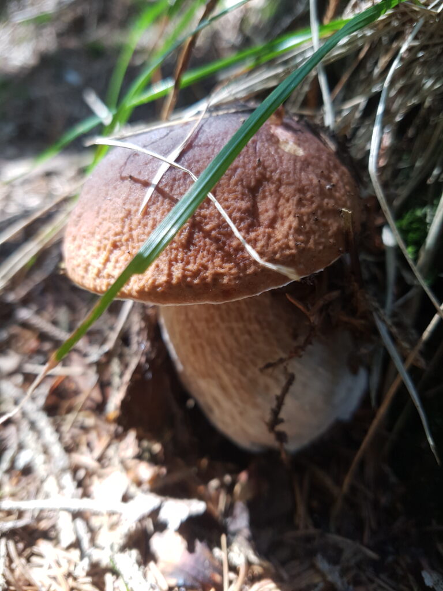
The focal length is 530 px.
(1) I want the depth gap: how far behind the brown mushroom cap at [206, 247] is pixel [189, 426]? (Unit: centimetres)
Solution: The gap is 7.5 centimeters.
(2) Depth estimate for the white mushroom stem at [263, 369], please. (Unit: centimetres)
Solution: I'd say 17.4 centimeters.
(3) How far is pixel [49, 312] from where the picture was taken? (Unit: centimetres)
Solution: Roughly 23.0 centimeters.
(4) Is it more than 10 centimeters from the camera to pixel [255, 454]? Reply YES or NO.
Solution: YES
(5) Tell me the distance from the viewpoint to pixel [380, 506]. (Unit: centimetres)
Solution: The camera is 17.7 centimeters from pixel [380, 506].
